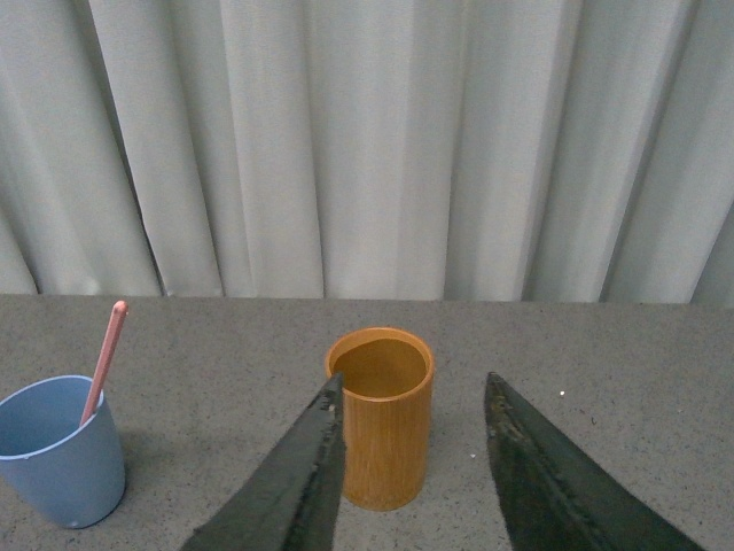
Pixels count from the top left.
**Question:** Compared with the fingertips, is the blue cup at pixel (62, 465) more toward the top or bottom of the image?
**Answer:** bottom

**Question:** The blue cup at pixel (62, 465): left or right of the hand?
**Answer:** left

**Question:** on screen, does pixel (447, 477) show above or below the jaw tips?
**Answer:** below

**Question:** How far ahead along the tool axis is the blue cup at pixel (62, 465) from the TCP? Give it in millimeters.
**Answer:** 130

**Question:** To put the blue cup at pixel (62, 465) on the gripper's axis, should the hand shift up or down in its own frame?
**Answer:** down

